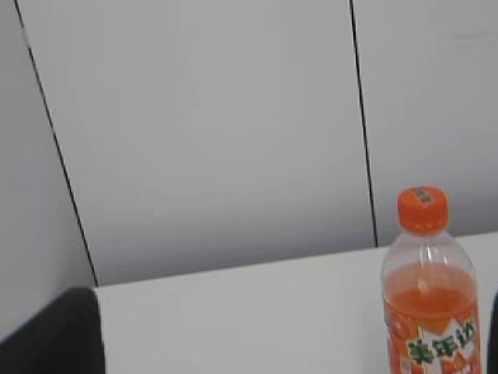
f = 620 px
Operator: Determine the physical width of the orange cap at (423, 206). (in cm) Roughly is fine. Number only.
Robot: 3
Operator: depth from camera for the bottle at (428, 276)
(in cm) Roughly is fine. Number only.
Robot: 38
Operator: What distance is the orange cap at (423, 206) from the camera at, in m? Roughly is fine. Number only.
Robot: 0.37
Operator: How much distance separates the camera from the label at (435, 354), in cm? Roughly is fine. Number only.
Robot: 39
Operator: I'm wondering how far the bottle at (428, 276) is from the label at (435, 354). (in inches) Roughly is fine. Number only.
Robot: 2
